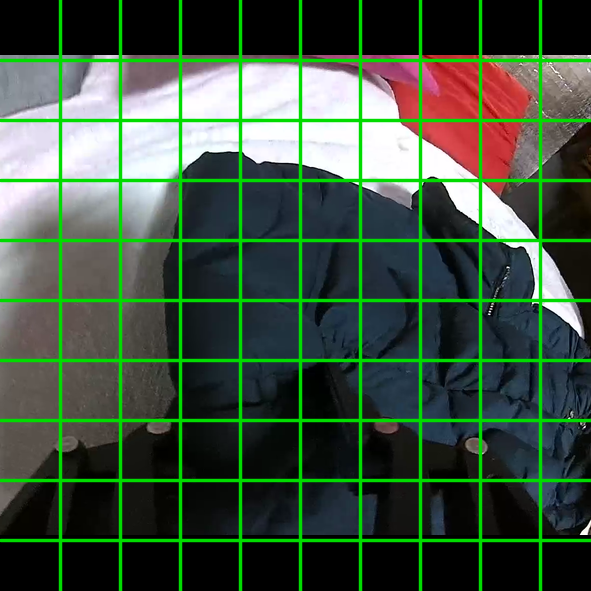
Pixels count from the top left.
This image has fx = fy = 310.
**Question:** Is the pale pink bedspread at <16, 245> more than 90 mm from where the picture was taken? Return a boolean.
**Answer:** true

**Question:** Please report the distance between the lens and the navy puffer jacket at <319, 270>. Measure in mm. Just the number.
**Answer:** 150

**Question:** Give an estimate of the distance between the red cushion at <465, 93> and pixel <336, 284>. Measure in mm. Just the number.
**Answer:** 709

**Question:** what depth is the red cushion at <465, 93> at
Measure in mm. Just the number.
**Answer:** 527

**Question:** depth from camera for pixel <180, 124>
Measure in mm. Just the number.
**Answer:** 234

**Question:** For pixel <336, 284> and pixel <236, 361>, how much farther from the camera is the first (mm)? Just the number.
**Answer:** 43

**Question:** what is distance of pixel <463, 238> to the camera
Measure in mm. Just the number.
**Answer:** 224

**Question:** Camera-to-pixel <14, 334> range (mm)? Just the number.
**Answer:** 105

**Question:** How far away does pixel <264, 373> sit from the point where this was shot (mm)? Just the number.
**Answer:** 109

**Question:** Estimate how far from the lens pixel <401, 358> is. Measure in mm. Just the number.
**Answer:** 147

